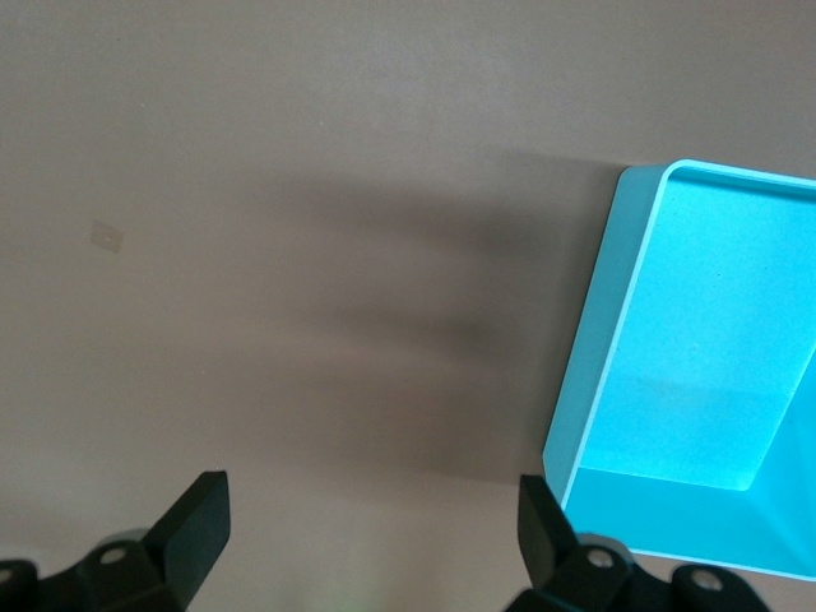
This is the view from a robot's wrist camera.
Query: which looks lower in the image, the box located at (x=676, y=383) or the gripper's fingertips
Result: The gripper's fingertips.
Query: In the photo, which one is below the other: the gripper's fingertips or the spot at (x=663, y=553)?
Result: The spot at (x=663, y=553).
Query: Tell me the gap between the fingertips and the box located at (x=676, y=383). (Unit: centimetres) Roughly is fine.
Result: About 41 cm.
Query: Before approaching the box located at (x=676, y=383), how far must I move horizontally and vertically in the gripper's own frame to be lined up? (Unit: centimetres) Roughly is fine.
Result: Right: 27 cm; down: 5 cm.
